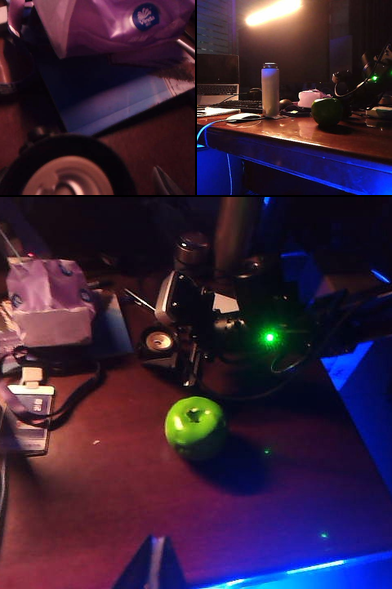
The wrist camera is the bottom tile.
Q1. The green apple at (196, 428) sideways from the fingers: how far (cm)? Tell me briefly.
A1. Maybe 1.0 cm right.

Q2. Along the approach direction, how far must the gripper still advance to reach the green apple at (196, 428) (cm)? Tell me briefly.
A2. Something like 30.5 cm.

